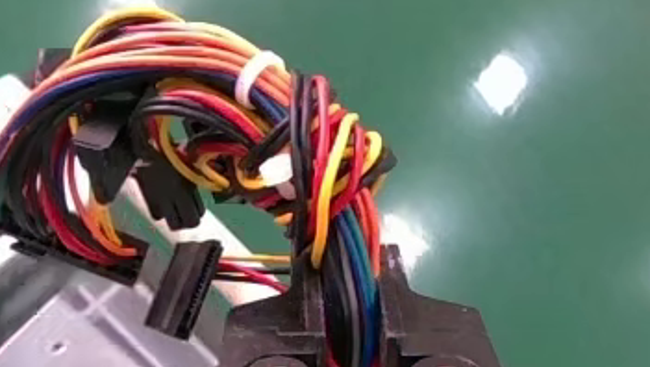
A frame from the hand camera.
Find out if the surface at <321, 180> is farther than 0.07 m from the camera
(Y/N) Y
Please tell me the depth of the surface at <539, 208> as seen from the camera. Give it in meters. 1.62 m
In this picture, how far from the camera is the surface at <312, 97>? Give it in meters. 0.14 m
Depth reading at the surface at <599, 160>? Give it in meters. 1.76 m
